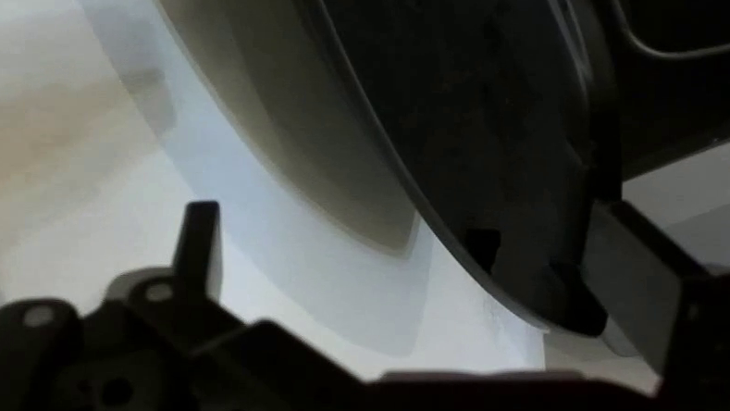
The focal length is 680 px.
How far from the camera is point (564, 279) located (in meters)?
0.423

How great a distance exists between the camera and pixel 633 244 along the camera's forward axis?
0.488 feet

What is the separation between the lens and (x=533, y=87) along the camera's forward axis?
0.480 meters

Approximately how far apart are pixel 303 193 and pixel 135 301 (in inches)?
10.18

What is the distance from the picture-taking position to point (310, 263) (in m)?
0.357

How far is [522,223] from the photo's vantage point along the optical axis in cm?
41.0

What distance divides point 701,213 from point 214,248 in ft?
1.650

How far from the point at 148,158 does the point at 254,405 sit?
0.192 m

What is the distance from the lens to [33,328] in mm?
99

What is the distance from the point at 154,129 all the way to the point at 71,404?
17.6cm

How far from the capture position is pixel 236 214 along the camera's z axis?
305mm

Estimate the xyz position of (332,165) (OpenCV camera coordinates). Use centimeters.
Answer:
(-2.0, -2.4, 40.4)

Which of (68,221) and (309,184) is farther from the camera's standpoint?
(309,184)

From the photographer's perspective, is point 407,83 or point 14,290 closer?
point 14,290

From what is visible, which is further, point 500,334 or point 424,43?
point 500,334

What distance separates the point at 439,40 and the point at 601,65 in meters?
0.210

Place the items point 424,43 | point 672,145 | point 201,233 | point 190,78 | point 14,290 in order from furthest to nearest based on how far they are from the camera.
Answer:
point 672,145 → point 424,43 → point 190,78 → point 14,290 → point 201,233

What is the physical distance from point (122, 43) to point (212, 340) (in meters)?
0.198

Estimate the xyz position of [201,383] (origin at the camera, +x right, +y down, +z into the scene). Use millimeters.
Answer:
(-23, 25, 95)

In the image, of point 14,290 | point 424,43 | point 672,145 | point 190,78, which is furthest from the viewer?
point 672,145

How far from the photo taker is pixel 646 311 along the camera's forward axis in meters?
0.145

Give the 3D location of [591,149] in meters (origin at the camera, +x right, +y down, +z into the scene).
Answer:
(0.162, -0.041, 0.516)

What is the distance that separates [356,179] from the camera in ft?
1.414
